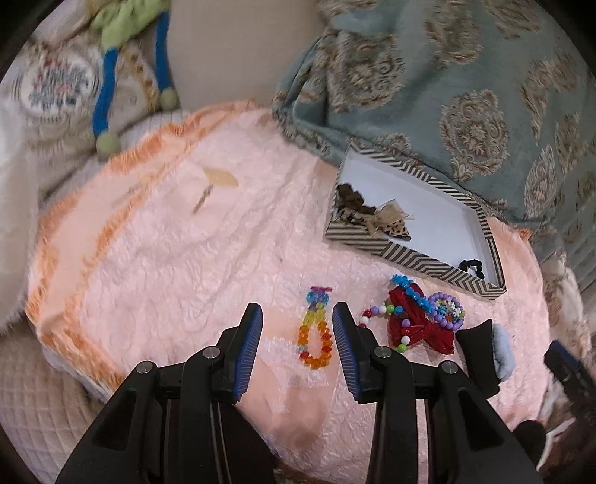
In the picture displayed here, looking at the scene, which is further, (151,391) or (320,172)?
(320,172)

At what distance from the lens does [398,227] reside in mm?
324

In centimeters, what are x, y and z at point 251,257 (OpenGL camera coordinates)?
(-5.1, -0.9, -24.5)

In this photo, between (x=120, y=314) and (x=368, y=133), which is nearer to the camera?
(x=120, y=314)

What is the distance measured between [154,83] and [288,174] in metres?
0.556

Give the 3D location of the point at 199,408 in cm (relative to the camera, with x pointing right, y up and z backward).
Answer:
(-2.8, -4.5, -4.9)

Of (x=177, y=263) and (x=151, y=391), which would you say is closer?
(x=151, y=391)

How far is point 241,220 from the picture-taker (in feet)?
0.942

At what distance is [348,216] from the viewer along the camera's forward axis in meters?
0.260

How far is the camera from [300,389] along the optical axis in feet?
0.588

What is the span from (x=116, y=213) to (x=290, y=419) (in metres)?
0.339

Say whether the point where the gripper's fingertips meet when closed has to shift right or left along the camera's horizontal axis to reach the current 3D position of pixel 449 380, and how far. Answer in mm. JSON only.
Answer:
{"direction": "right", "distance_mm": 51}

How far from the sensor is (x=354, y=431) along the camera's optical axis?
160 mm

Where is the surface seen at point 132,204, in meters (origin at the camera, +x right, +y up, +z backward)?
(-0.237, 0.064, -0.261)

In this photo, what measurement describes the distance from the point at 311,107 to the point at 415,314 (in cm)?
43.6

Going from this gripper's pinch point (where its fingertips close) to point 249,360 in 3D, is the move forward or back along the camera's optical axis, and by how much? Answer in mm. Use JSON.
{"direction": "back", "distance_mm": 46}

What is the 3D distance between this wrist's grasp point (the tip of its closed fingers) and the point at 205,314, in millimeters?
116

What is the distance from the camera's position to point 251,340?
0.300 ft

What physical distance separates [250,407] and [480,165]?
63.5 centimetres

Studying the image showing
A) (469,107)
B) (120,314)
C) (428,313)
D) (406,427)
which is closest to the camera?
(406,427)

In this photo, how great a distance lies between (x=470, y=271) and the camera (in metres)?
0.312

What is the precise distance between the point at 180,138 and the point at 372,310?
17.03 inches

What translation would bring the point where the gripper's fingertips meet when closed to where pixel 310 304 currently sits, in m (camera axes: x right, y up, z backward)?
(0.013, -0.021, -0.099)

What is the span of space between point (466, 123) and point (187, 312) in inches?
24.65

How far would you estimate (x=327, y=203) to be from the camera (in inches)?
13.24

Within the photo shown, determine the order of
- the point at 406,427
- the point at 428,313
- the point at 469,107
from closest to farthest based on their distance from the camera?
the point at 406,427, the point at 428,313, the point at 469,107

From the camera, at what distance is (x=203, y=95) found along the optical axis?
0.523 meters
